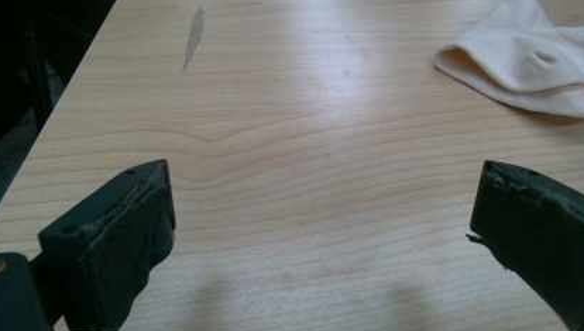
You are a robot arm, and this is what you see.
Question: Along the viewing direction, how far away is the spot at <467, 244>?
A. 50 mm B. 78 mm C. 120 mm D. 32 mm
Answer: C.

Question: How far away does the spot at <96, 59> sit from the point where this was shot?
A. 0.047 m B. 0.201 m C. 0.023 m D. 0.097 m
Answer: B.

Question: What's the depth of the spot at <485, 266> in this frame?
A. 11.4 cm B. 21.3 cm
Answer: A.

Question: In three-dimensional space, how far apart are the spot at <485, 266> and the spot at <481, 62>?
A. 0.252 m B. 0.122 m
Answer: B.

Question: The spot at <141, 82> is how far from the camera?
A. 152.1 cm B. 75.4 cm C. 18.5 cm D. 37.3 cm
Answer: C.

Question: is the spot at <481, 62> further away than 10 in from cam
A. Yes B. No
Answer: B.

